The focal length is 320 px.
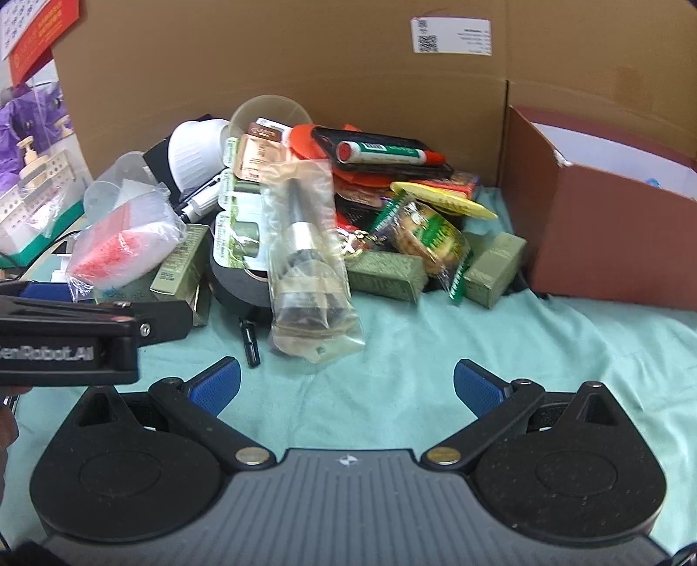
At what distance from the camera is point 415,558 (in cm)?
3.3

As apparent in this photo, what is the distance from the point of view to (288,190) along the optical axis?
0.744ft

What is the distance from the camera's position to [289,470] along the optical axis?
0.053m

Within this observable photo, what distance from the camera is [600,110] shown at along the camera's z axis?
0.244m

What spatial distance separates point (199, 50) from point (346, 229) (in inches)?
11.94

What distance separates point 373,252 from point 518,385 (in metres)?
0.145

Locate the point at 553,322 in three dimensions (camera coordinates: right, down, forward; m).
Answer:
(0.135, 0.024, 0.186)

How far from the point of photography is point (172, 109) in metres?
0.338

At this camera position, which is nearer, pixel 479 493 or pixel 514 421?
pixel 479 493

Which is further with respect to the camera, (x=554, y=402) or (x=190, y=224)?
(x=190, y=224)

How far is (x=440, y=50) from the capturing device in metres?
0.252

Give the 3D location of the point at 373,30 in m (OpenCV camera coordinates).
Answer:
(0.022, -0.256, 0.250)

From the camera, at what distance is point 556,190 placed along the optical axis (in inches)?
6.38

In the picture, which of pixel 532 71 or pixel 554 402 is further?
pixel 532 71

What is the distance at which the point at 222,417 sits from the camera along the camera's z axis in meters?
0.162

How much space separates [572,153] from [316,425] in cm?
36.9

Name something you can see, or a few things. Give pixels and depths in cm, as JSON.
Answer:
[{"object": "brush bag", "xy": [311, 262], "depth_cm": 19.5}]

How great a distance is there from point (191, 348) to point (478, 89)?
0.353 m
